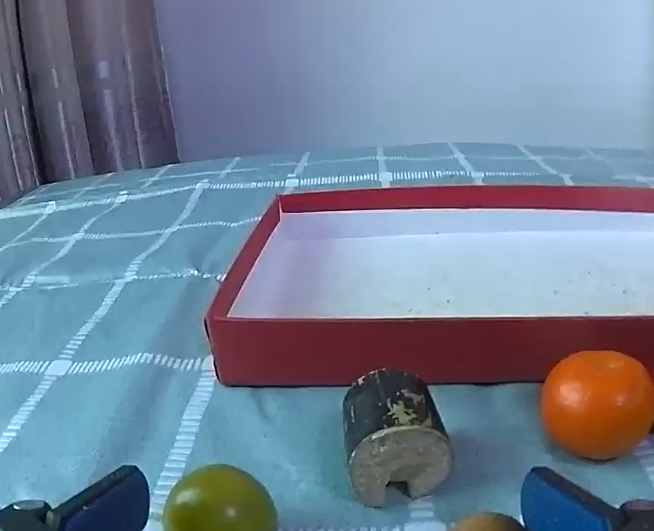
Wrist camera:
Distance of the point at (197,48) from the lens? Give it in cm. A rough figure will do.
126 centimetres.

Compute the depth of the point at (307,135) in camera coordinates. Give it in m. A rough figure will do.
1.27 metres.

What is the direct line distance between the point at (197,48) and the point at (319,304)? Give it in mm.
1144 millimetres.

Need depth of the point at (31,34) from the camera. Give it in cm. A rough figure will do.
90 centimetres.

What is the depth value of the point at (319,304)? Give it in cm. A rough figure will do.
30 centimetres.

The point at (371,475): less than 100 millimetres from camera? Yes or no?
No.

